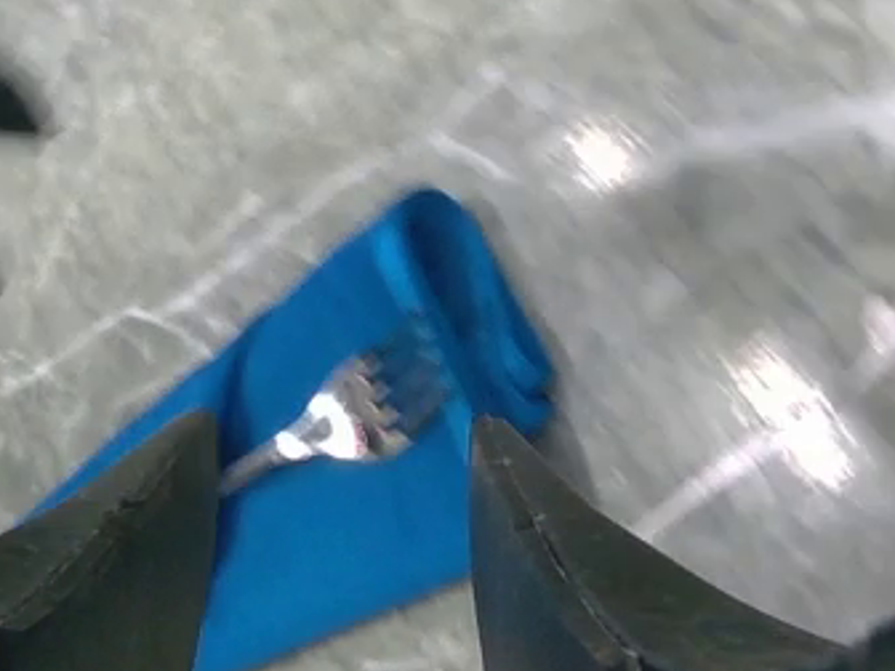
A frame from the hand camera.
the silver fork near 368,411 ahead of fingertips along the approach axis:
7.0 cm
